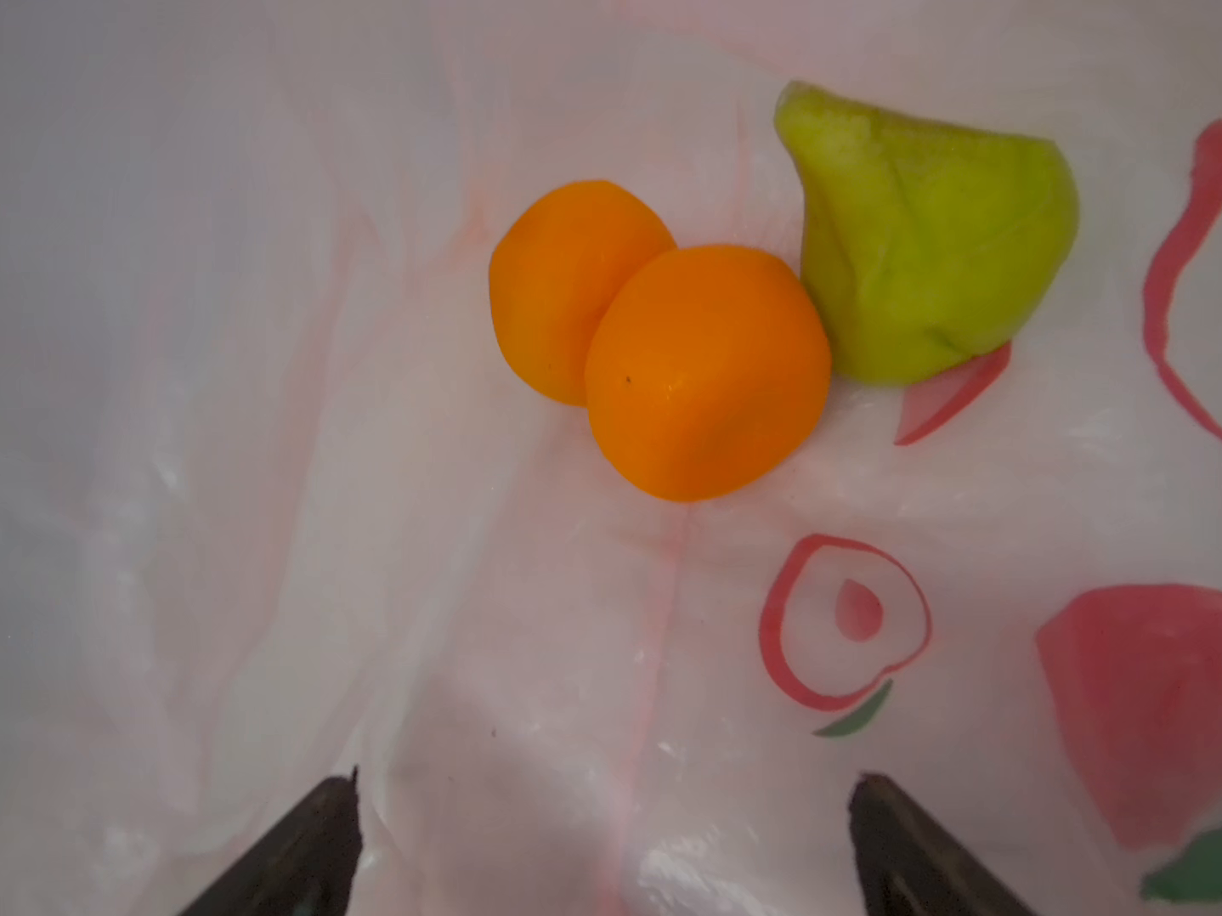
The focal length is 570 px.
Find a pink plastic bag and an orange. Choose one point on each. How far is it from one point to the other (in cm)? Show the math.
Pink plastic bag: at (1092, 500), depth ≈ 15.4 cm
Orange: at (707, 366), depth ≈ 15.7 cm
Offset in the image plane ≈ 10.9 cm
Depth offset = 15.7 - 15.4 = 0.3 cm
Straight-line distance = sqrt(offset in the image plane^2 + depth offset^2) = sqrt(10.9^2 + 0.3^2) = 10.9 cm
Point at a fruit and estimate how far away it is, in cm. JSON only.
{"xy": [939, 228], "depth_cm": 14.7}
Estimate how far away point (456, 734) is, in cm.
21.8
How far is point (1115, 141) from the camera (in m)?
0.186
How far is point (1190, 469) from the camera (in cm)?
14.7
